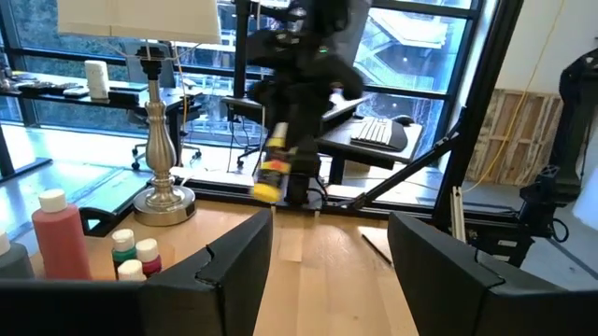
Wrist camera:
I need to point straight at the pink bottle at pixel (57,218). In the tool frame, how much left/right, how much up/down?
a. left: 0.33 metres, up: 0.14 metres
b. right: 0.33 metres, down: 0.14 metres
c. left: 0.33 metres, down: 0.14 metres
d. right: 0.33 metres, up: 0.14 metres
c
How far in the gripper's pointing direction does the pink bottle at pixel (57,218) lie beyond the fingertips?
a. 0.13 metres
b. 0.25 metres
b
